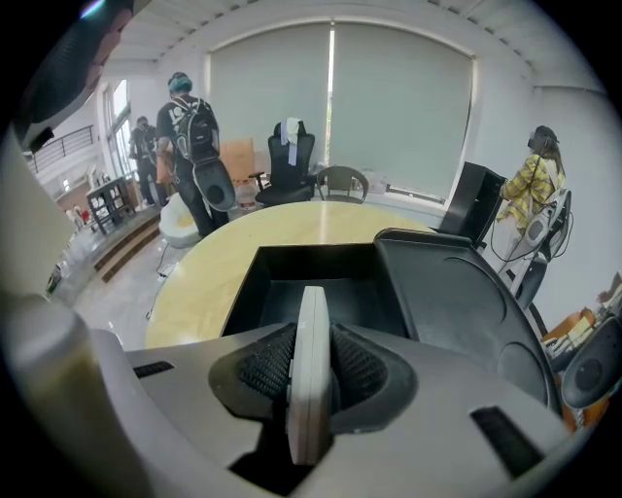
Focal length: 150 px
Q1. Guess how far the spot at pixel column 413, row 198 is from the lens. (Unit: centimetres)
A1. 194.0

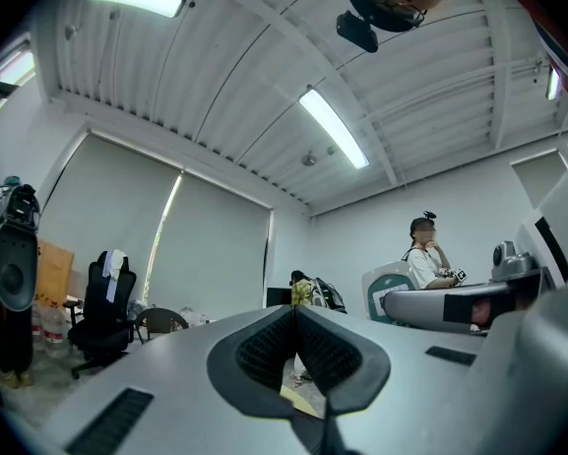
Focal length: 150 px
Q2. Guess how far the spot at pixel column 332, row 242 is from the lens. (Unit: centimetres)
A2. 333.2

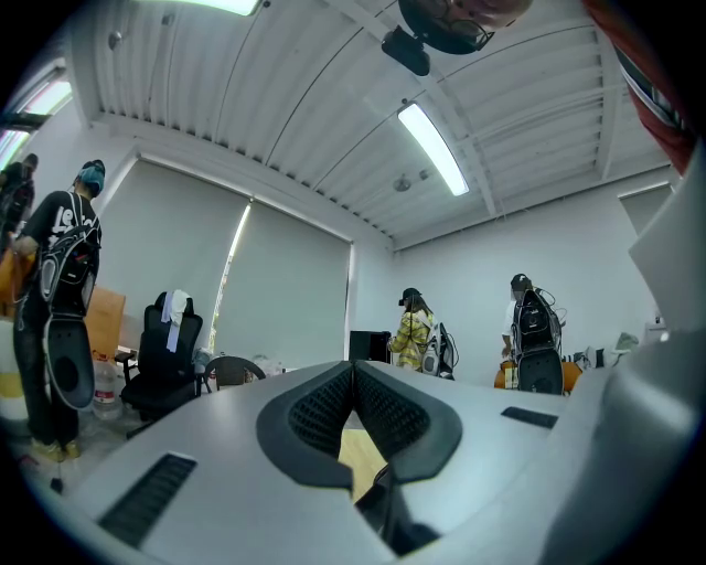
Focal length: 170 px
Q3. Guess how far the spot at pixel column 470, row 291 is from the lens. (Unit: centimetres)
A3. 259.4

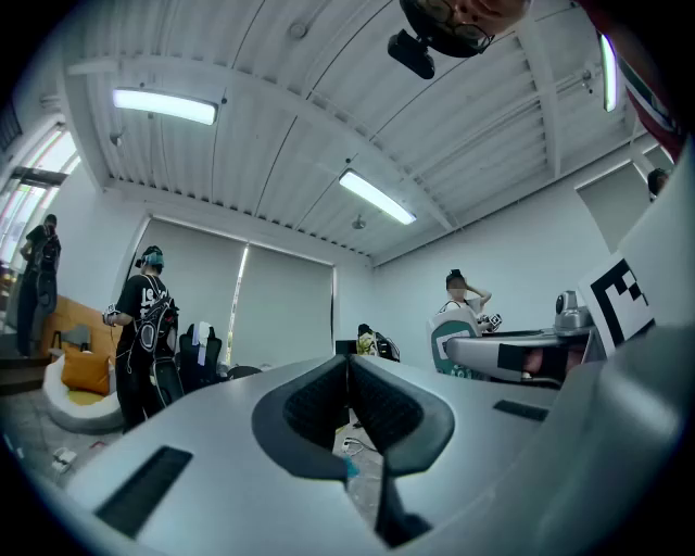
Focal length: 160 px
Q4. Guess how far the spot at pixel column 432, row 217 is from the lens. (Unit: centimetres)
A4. 284.6

